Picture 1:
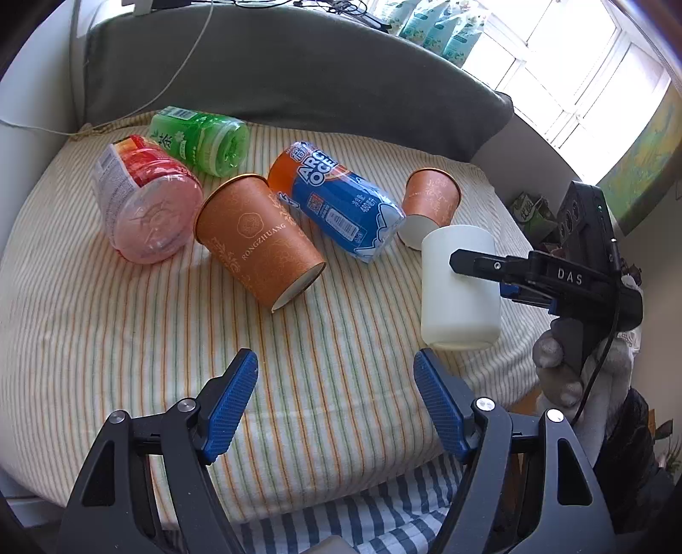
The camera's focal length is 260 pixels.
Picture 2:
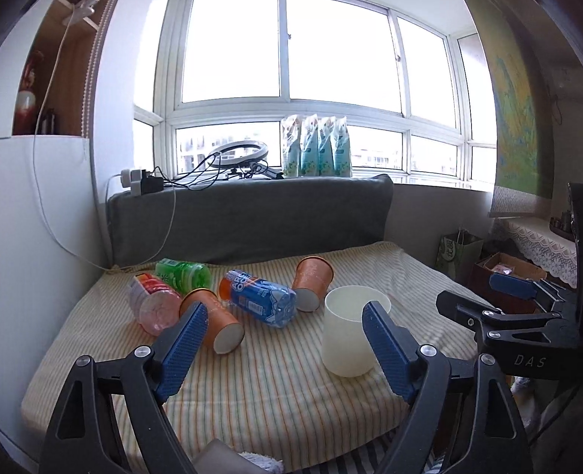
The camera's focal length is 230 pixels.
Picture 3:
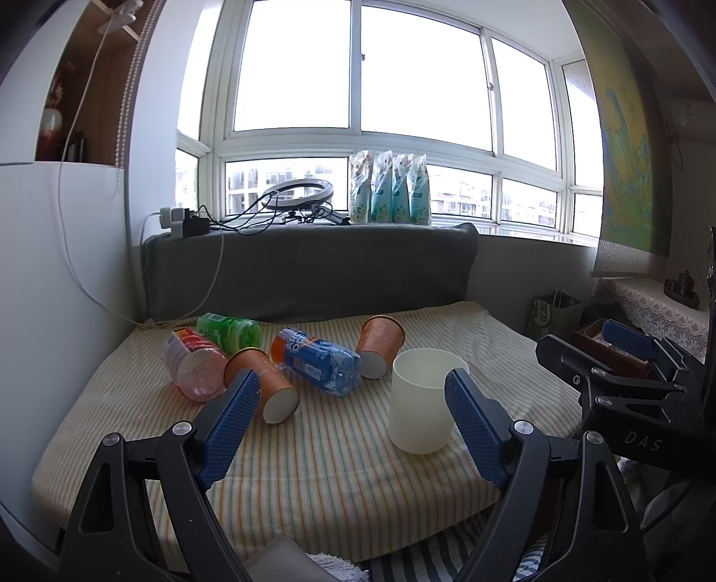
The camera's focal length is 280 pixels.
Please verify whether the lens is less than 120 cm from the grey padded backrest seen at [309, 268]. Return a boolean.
true
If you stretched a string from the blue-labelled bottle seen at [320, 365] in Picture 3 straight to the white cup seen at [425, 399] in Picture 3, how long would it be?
around 15.3 cm
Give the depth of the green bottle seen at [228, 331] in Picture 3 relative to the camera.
around 40.5 cm
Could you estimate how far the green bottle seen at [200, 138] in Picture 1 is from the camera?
around 20.3 cm
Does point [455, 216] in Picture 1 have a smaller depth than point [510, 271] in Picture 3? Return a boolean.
true
